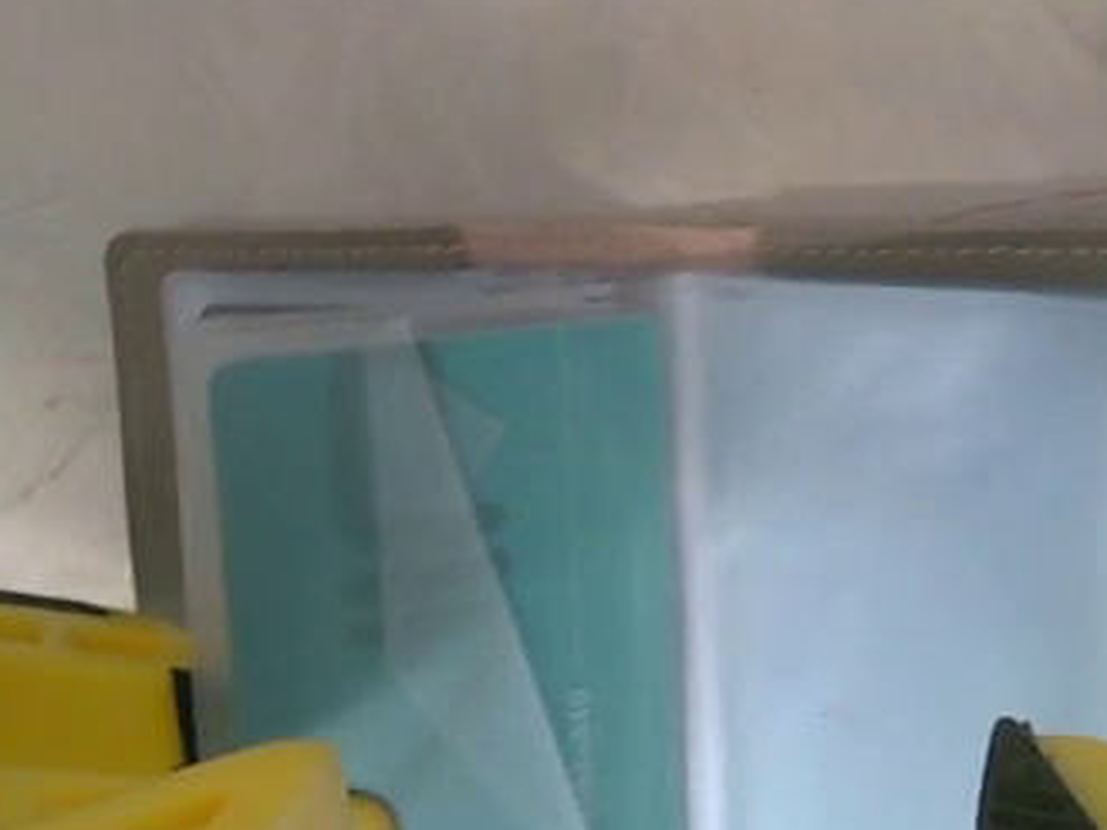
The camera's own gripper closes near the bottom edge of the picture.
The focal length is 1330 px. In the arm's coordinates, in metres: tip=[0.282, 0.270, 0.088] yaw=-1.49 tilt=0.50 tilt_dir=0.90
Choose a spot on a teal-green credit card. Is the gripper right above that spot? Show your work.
Teal-green credit card: pixel (565, 609)
Spot straight below the gripper: (875, 545)
Offset right in the picture ~ -0.035 m
Offset up in the picture ~ -0.008 m
Picture right, in the arm's axes = (cos(yaw), sin(yaw)) = (cos(-1.49), sin(-1.49)) = (0.081, -0.997)
Picture up, in the arm's axes = (-sin(yaw), cos(yaw)) = (0.997, 0.081)
Move = offset right * picture right + offset up * picture up = -0.035 * (0.081, -0.997) + (-0.008) * (0.997, 0.081) = (-0.011, 0.034) m
Target = tip + move = (0.282, 0.270) + (-0.011, 0.034) = (0.271, 0.304) m
Distance to move = sqrt((-0.011)**2 + 0.034**2) = 0.036 m
Lined up (within 0.02 m)? 0.036 >= 0.02, so no
